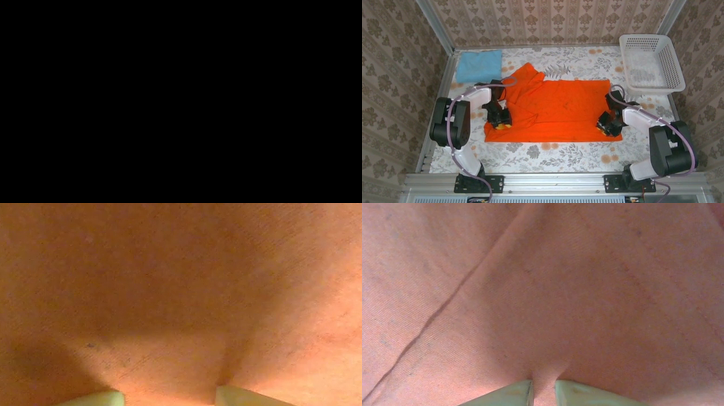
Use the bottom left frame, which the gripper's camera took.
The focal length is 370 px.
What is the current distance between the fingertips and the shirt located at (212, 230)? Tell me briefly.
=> The separation between the fingertips and the shirt located at (212, 230) measures 49 mm.
